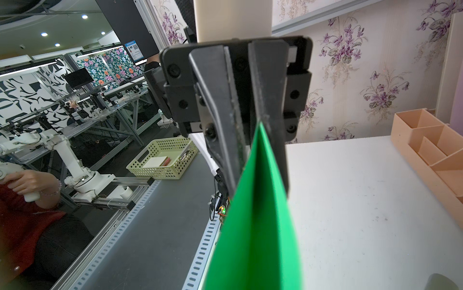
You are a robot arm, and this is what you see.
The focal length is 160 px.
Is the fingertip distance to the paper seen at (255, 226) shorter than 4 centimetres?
No.

